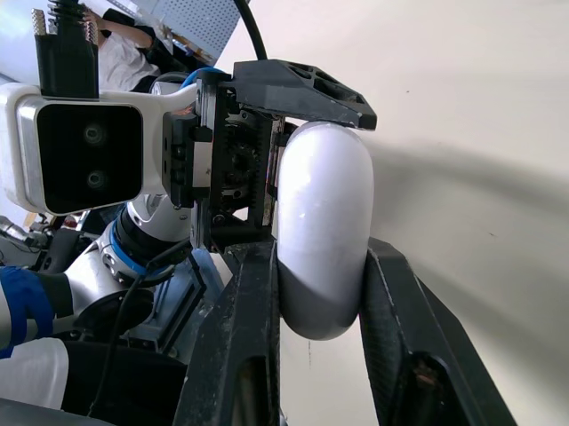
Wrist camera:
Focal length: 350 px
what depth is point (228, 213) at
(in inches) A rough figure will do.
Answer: 6 in
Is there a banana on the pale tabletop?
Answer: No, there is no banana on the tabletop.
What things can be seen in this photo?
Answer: There are black gripper fingers, a smooth white rounded object, a white camera with a black front, black cables, robot arm parts, a pale tabletop and part of a person.
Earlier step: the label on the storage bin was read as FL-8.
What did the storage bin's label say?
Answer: FL-8
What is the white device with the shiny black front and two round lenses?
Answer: It looks like a camera with two lenses, mounted on the robot.
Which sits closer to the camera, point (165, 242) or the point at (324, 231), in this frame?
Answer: the point at (324, 231)
